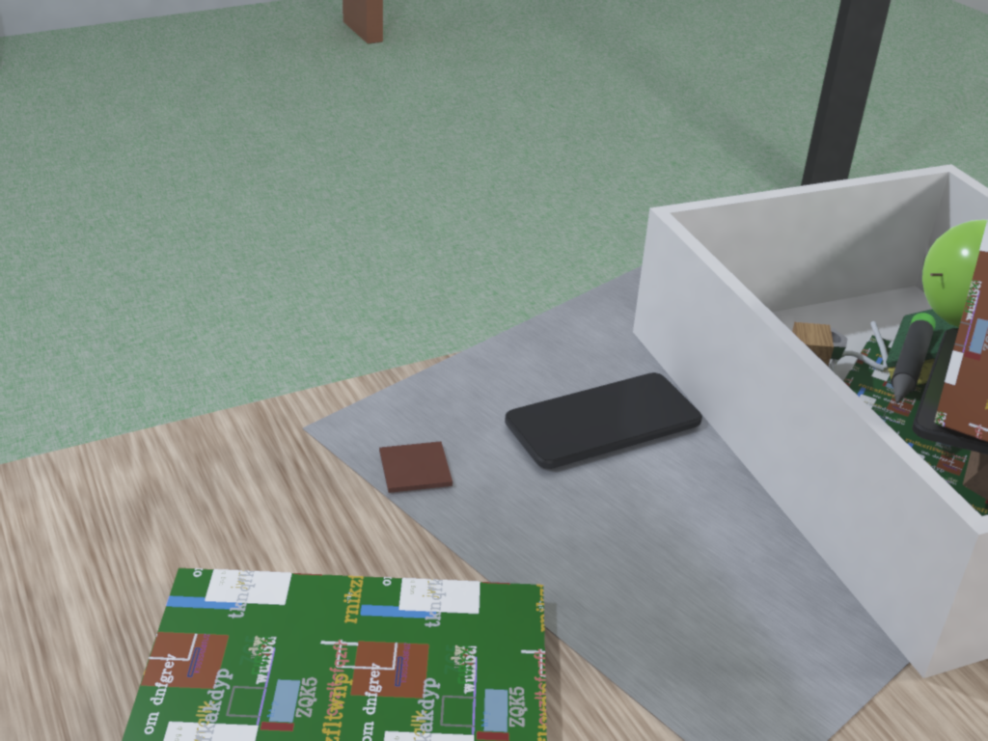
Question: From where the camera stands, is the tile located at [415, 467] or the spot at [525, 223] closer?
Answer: the tile located at [415, 467]

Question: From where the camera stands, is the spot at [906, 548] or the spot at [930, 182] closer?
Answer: the spot at [906, 548]

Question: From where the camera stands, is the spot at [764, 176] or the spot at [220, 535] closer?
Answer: the spot at [220, 535]

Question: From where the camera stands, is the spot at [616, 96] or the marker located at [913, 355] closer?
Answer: the marker located at [913, 355]

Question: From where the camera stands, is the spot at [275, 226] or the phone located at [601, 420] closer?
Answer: the phone located at [601, 420]

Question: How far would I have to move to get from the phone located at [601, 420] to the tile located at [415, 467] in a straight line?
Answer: 15.1 cm

